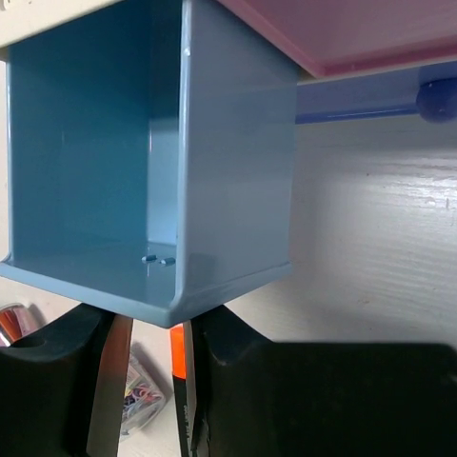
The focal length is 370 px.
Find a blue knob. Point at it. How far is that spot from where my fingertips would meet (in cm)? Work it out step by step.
Where the fingertips would meet: pixel (159, 275), depth ≈ 14.9 cm
Blue knob: pixel (445, 100), depth ≈ 14.1 cm
Forward = object depth − fingertip depth = 14.1 − 14.9 = -0.8 cm
Right of the fingertips ≈ 11.0 cm
Down from the fingertips ≈ -6.8 cm
Straight-line distance = √(forward² + right² + down²) = √((-0.8)² + 11.0² + (-6.8)²) = 13.0 cm
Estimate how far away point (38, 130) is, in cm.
13.2
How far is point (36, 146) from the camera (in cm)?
13.2
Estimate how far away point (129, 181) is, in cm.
16.8
